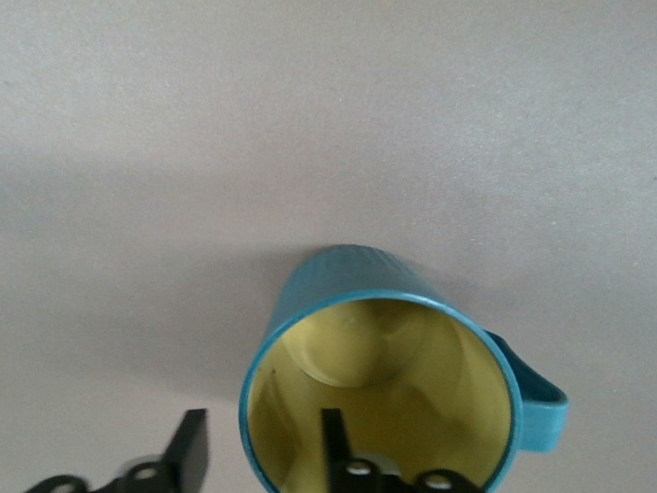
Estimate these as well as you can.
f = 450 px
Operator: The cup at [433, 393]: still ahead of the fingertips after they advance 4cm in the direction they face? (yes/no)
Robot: no
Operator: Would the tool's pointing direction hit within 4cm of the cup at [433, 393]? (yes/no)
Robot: no
